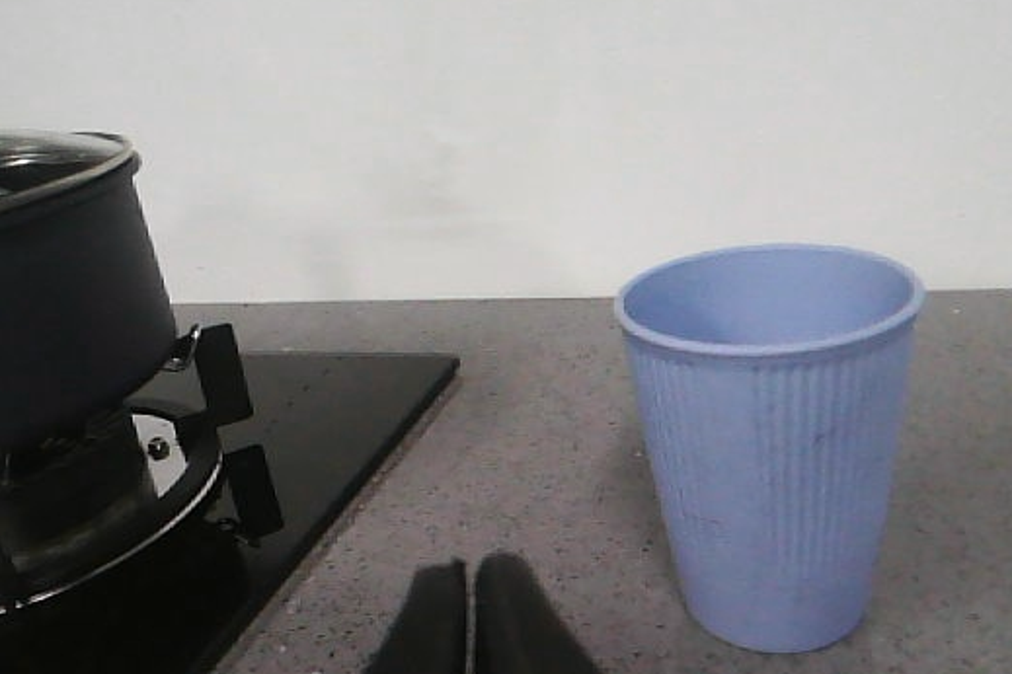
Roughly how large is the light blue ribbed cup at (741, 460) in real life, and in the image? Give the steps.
Real size ≈ 12.1 cm
Opposite edges: (712, 632), (778, 246)
Size in the image = √((778 - 712)² + (632 - 246)²) = 392 px
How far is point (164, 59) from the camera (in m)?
0.61
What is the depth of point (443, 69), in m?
0.56
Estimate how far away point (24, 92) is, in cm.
64.5
